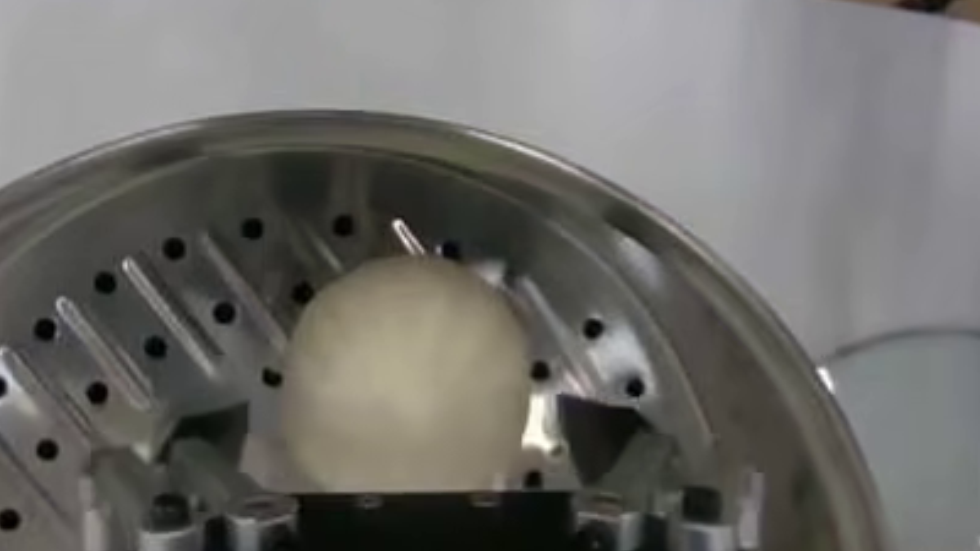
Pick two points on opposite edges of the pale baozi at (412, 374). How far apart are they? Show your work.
True span ≈ 6.9 cm
Opposite edges: (285, 374), (525, 374)
Apparent span = 525 - 285 = 240 px
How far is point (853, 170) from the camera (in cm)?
43.2
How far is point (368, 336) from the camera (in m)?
0.214
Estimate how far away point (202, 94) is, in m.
0.389
